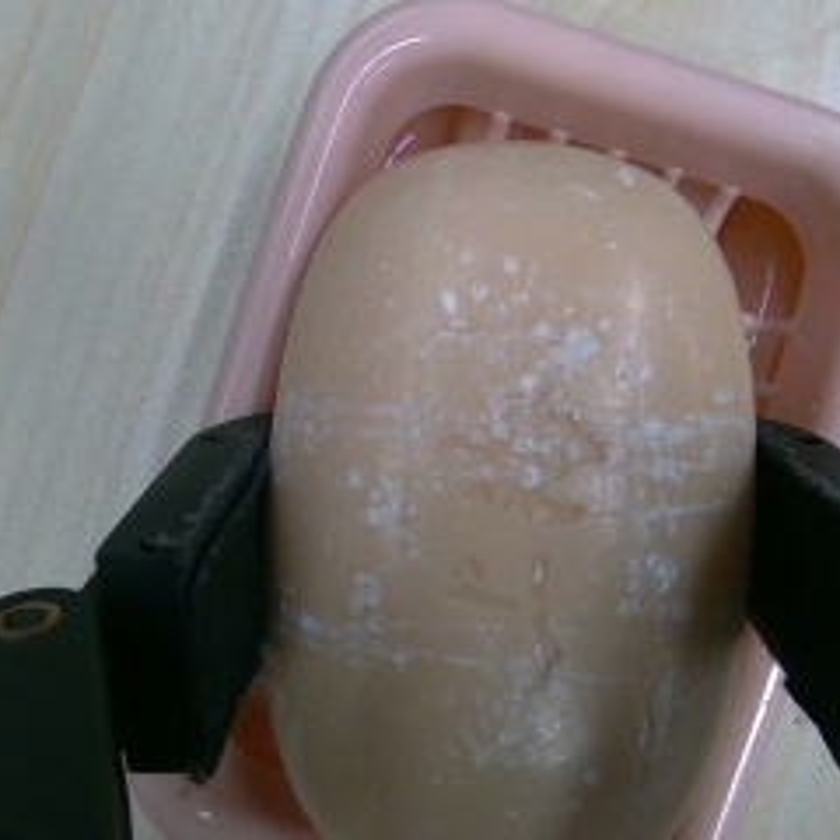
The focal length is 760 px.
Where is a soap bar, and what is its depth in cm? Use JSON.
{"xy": [512, 442], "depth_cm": 7.4}
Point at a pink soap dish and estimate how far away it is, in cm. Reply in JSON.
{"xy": [456, 71], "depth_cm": 10.5}
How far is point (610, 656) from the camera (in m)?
0.07
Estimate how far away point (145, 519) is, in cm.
7.1
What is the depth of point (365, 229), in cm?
8.2
